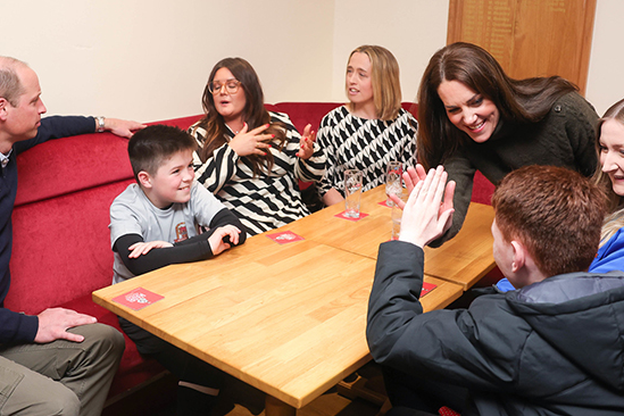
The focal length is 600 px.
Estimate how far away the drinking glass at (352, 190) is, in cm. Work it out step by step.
Endpoints: (352, 169), (352, 218)
Real span: about 19.0 cm
Span in the image = 218 - 169 = 49 px
Depth = focal length * real span / span in the image = 600 * 19.0 / 49 = 232.7 cm
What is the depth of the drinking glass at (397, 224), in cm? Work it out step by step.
Endpoints: (397, 205), (393, 240)
Real span: about 12.1 cm
Span in the image = sqrt((397 - 393)^2 + (240 - 205)^2) = 35 px
Depth = focal length * real span / span in the image = 600 * 12.1 / 35 = 207.4 cm
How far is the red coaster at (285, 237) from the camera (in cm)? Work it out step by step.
Endpoints: (267, 236), (304, 238)
Real span: about 13.0 cm
Span in the image = sqrt((304 - 267)^2 + (238 - 236)^2) = 37 px
Depth = focal length * real span / span in the image = 600 * 13.0 / 37 = 210.8 cm
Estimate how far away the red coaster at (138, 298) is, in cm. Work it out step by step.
Endpoints: (112, 300), (163, 297)
Real span: about 13.8 cm
Span in the image = sqrt((163 - 112)^2 + (300 - 297)^2) = 51 px
Depth = focal length * real span / span in the image = 600 * 13.8 / 51 = 162.4 cm
